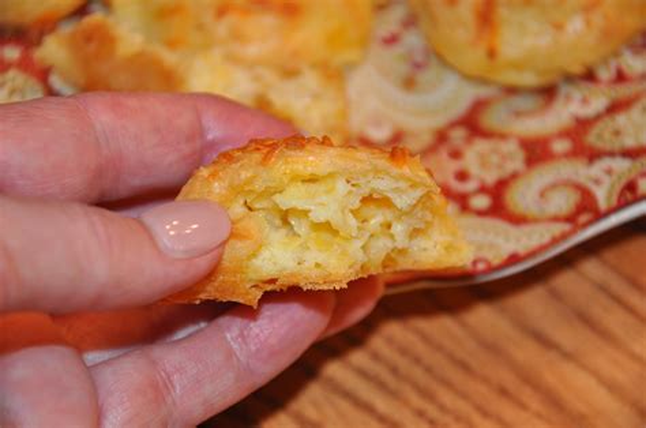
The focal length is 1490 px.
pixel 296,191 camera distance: 24 centimeters
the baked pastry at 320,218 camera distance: 24 centimeters
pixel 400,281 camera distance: 29 centimeters
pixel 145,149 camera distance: 28 centimeters
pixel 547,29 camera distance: 32 centimeters
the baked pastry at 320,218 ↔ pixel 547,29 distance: 10 centimeters
